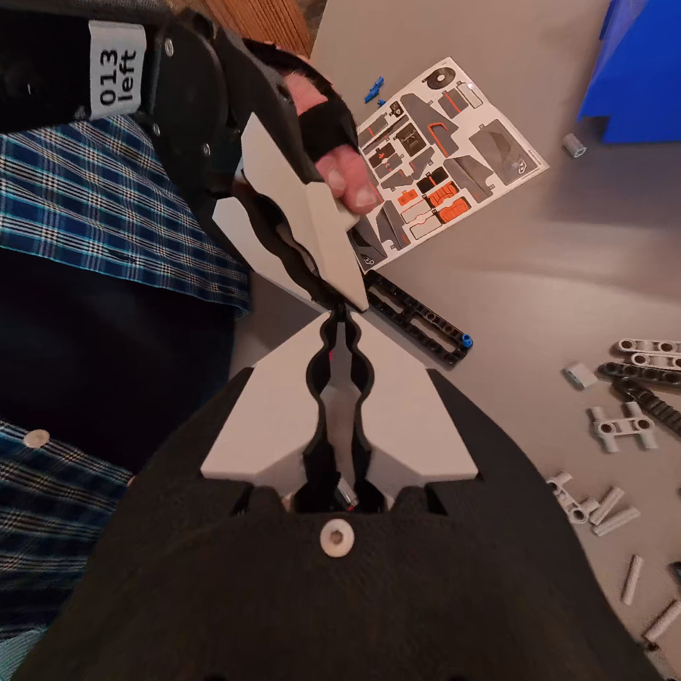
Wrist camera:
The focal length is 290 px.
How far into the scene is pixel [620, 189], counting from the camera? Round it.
Close to 19cm.

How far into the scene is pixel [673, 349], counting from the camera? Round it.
Close to 15cm.

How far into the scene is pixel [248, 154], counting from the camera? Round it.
Close to 14cm.

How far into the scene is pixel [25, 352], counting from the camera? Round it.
Close to 18cm.

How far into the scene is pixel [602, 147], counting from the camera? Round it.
Close to 20cm.

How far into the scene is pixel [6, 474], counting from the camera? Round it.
Close to 17cm.

